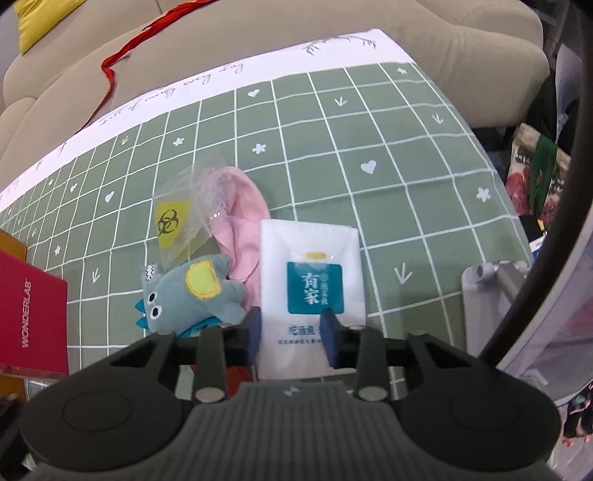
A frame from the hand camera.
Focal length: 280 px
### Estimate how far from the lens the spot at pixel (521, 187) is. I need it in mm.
Roughly 455 mm

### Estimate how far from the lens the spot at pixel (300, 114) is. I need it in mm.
Roughly 261 mm

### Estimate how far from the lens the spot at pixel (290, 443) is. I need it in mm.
Roughly 46 mm

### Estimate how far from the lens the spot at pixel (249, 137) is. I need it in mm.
Roughly 259 mm

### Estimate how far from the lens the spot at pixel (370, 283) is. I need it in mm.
Roughly 187 mm

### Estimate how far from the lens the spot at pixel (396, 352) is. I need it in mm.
Roughly 89 mm

